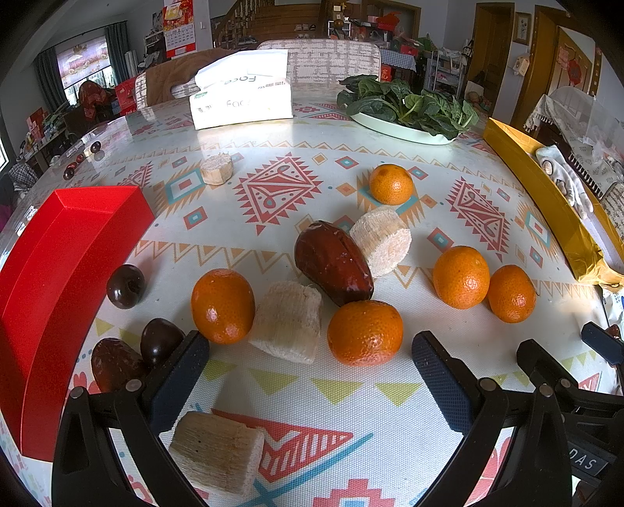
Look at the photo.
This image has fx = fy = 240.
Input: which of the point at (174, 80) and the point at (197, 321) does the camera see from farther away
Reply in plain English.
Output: Given the point at (174, 80) and the point at (197, 321), the farther one from the lens is the point at (174, 80).
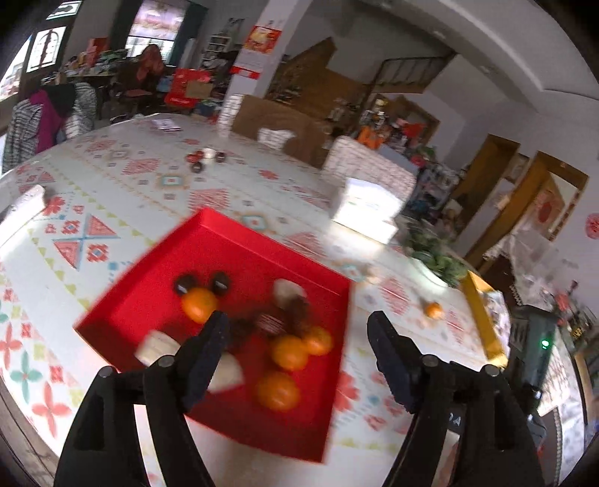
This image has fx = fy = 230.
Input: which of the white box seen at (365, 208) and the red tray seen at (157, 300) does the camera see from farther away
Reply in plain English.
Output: Given the white box seen at (365, 208) and the red tray seen at (157, 300), the farther one from the lens is the white box.
